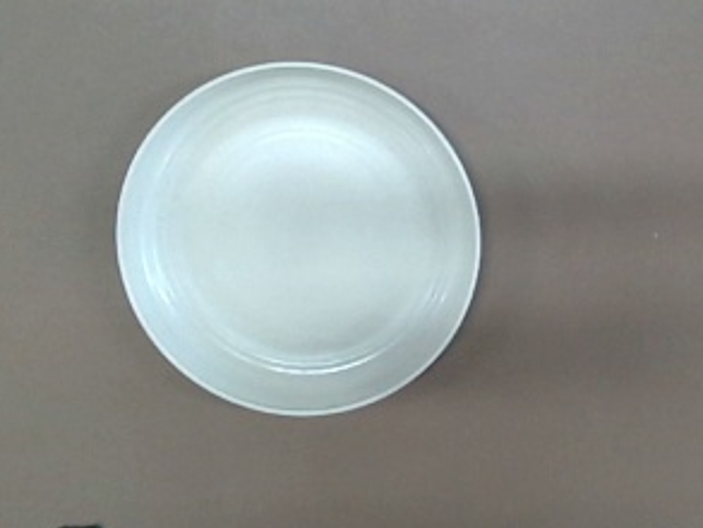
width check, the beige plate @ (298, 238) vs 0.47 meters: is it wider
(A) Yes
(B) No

(B)

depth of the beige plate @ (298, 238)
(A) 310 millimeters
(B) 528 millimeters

(B)

